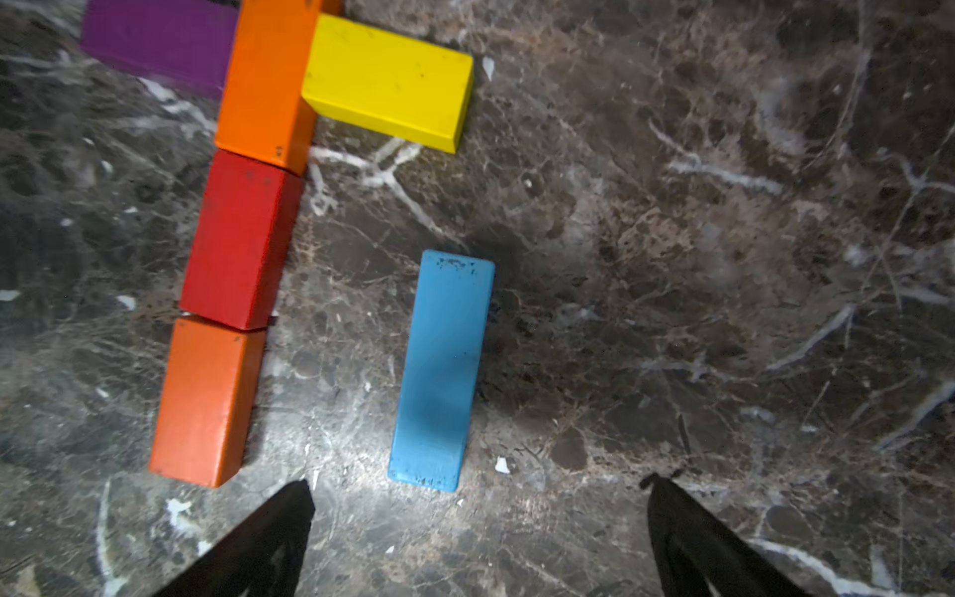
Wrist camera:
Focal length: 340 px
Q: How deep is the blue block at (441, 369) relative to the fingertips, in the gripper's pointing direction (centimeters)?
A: I'd say 4.4 centimeters.
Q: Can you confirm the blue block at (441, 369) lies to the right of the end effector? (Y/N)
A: N.
